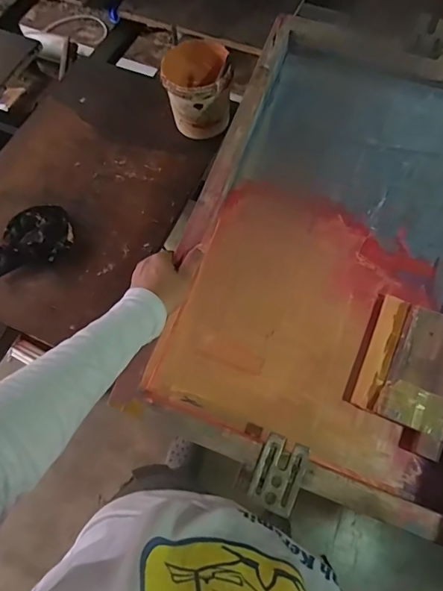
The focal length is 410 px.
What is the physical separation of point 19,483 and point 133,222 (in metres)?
0.49

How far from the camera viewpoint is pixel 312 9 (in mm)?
1037

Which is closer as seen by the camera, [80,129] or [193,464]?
[80,129]

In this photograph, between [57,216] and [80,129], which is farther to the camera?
[80,129]

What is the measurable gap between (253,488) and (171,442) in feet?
3.49

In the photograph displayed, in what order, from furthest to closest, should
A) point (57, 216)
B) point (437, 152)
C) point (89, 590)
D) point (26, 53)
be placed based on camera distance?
point (26, 53), point (57, 216), point (437, 152), point (89, 590)

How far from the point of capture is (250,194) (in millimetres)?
628

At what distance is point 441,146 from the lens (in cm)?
62.4

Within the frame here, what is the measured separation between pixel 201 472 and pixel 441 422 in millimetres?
1010

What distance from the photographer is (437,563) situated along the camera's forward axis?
1.24 meters

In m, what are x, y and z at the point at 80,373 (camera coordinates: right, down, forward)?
(-0.142, 0.079, 0.419)

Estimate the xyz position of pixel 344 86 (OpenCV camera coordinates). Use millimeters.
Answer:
(196, -334, 662)

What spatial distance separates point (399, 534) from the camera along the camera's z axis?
128.5 centimetres

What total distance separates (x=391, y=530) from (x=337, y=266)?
43.90 inches

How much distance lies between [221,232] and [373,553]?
4.020 feet

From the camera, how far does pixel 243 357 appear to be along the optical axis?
1.834 feet

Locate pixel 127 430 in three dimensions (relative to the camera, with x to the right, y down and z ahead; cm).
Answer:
(-32.9, 47.5, 145.5)

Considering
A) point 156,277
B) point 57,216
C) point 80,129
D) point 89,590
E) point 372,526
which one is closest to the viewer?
point 89,590

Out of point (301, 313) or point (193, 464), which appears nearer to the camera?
point (301, 313)

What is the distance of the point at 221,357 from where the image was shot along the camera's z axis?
0.56 m

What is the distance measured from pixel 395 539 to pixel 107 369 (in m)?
1.27

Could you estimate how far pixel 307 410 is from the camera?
0.53m

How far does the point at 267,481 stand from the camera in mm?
478
